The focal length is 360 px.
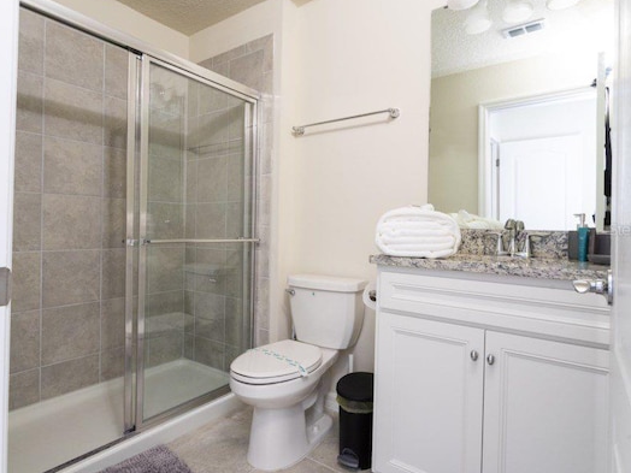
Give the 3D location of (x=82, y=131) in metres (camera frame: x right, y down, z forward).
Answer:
(-1.30, -0.58, 1.94)

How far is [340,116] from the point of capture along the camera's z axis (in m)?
2.04

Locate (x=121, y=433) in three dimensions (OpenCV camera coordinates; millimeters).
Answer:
(-876, 887, 1609)

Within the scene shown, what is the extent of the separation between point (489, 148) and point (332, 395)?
1.48m

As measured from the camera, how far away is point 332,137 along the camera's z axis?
2.06m

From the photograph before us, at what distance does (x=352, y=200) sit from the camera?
1995mm

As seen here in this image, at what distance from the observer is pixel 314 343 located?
190 centimetres

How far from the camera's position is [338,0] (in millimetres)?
2022

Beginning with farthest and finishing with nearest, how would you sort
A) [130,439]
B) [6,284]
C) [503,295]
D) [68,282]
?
[68,282], [130,439], [503,295], [6,284]

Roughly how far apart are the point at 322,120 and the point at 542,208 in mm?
1188

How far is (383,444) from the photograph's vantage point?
136cm

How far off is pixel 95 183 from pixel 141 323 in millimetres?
888

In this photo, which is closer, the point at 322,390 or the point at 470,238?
the point at 470,238

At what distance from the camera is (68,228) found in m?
1.91

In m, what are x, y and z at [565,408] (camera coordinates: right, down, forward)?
(0.69, 0.48, 1.06)

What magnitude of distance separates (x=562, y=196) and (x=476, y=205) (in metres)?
0.31

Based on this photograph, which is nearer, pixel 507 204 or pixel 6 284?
pixel 6 284

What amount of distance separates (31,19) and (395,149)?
6.28ft

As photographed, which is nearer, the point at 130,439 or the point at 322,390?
the point at 130,439

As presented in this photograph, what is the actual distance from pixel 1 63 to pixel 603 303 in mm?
1358

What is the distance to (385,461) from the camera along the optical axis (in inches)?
53.4

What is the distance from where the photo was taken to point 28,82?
173 centimetres

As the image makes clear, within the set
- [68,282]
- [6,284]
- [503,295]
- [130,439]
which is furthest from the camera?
[68,282]
